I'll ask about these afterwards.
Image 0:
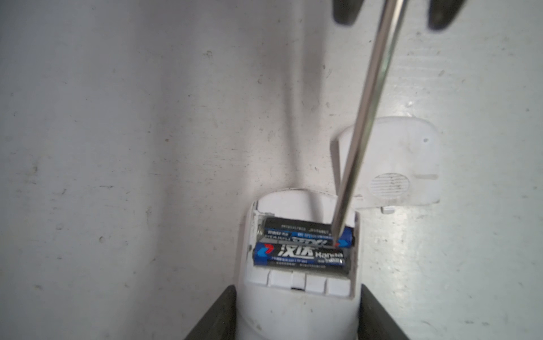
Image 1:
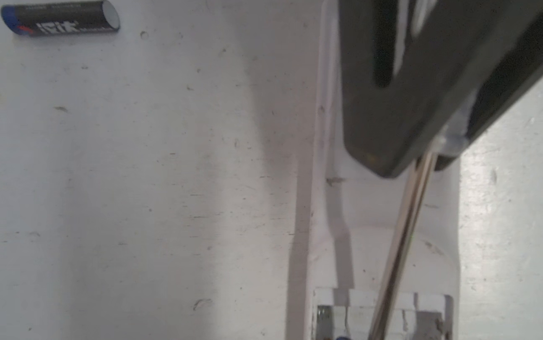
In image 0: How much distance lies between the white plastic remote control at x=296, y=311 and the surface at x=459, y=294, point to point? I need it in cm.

8

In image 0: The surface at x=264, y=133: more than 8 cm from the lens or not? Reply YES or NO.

YES.

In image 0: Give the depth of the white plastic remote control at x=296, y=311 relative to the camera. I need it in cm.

8

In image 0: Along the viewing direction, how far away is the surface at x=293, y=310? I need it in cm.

8

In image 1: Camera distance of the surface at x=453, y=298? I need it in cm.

8

